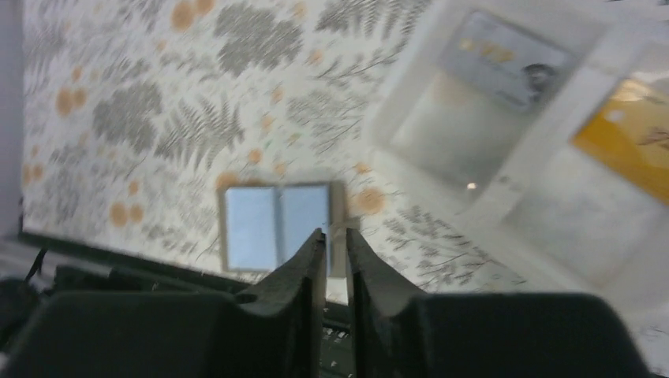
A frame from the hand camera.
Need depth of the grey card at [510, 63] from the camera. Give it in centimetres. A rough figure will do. That's 29 centimetres.
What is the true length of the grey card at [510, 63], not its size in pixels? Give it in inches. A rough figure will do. Roughly 4 inches at its longest.
